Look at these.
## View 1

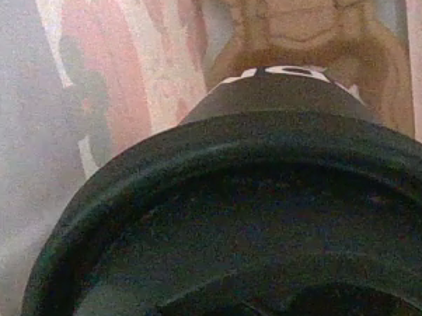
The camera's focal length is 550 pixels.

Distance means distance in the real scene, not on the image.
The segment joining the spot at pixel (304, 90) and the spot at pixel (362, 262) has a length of 6cm.
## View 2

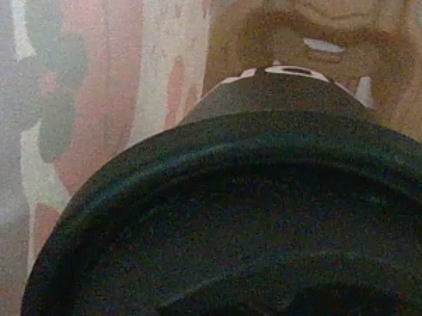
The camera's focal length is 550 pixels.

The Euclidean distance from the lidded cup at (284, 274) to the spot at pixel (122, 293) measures 2cm.
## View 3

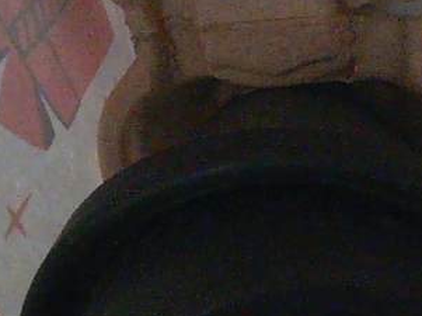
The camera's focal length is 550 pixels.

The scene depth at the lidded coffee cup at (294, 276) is 6cm.
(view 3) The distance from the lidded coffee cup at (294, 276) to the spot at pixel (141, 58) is 10cm.
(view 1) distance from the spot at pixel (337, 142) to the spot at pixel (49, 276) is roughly 5cm
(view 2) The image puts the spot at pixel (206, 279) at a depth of 6cm.
